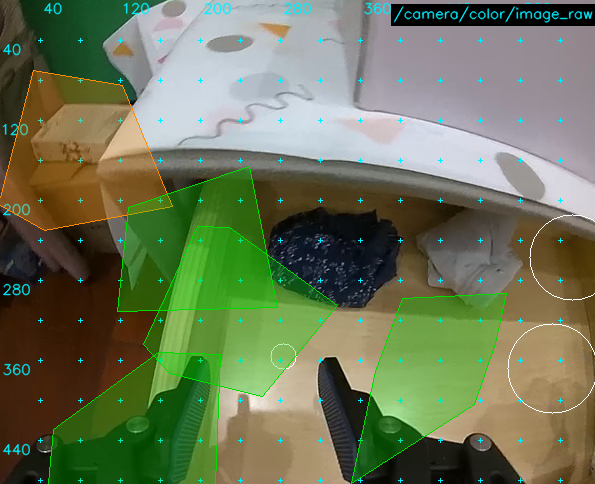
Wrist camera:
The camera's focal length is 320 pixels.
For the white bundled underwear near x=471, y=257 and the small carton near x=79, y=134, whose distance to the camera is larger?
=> The more distant is the small carton.
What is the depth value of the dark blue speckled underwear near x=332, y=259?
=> Roughly 22.7 cm from the viewpoint.
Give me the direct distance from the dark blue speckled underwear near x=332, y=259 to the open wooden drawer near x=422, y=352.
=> That's roughly 10.5 cm.
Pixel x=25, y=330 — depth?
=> Its depth is about 51.8 cm.
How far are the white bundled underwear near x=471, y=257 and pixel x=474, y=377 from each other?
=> ~9.9 cm
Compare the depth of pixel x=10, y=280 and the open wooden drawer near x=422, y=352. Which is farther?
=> The farther one is pixel x=10, y=280.
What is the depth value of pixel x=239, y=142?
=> Approximately 12.9 cm.
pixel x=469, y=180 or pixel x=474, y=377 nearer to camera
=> Pixel x=469, y=180, it seems.
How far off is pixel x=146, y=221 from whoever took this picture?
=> Roughly 17.3 cm from the viewpoint.
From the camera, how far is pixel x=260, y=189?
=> About 29.2 cm from the camera.
